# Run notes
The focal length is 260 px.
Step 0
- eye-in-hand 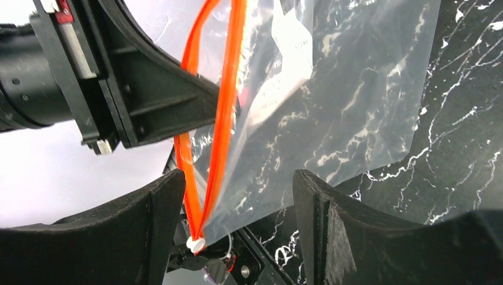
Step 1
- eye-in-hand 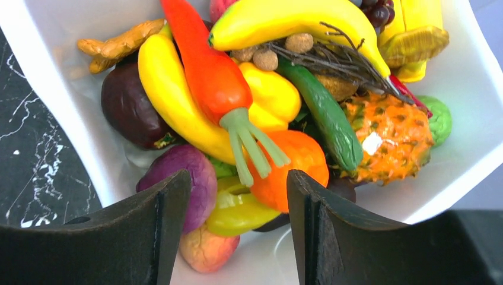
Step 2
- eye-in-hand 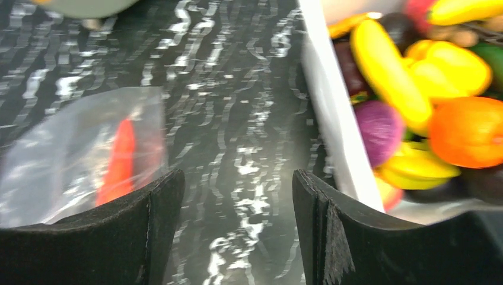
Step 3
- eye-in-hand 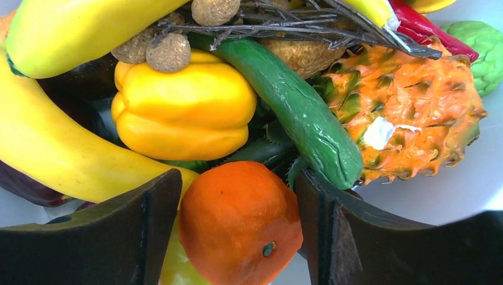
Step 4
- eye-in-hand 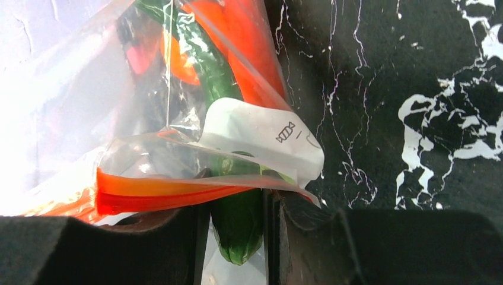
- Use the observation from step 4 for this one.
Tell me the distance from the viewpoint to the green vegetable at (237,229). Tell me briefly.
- It's roughly 0.124 m from the lens.
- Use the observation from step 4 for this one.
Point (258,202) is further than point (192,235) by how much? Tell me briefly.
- Point (258,202) sits 0.032 m further back.
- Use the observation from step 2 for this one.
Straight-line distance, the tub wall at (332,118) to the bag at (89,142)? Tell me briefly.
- My estimate is 0.350 m.
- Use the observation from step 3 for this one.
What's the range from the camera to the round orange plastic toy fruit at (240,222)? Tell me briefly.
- It's roughly 0.114 m from the lens.
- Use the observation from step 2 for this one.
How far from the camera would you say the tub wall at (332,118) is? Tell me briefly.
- About 0.256 m from the camera.
